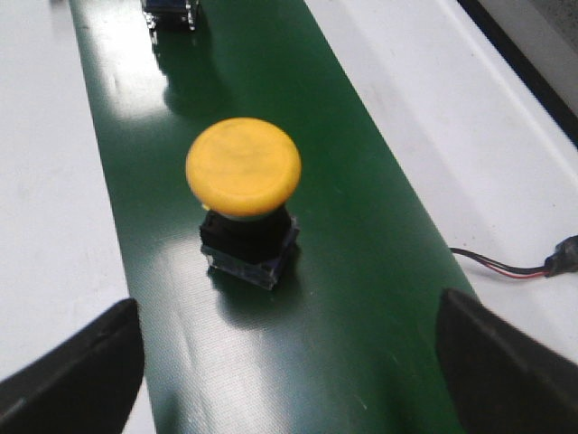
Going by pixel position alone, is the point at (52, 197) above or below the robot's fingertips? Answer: Above
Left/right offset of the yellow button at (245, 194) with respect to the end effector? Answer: Left 1.6 centimetres
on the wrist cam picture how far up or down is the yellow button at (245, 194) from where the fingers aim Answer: Up 2.7 centimetres
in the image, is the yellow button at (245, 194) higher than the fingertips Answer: Yes
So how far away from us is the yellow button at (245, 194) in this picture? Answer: Roughly 13.5 centimetres
